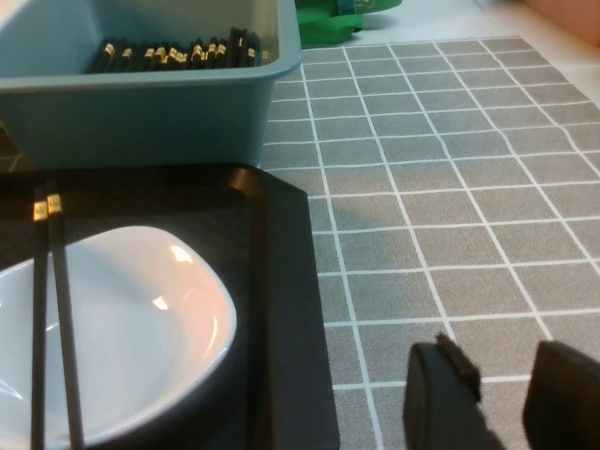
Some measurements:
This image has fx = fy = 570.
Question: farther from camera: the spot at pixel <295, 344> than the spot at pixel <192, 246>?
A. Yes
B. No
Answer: B. No

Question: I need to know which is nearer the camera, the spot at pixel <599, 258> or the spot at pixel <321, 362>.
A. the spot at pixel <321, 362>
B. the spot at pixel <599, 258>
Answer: A. the spot at pixel <321, 362>

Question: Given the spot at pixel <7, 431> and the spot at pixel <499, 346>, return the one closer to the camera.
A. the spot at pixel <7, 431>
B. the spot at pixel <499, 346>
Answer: A. the spot at pixel <7, 431>

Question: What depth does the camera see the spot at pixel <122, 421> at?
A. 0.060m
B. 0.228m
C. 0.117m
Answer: B. 0.228m

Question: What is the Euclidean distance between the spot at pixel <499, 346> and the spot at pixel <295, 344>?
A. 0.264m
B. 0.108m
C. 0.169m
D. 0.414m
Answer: B. 0.108m

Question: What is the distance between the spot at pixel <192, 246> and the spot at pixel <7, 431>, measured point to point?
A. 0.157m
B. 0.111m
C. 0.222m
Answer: A. 0.157m

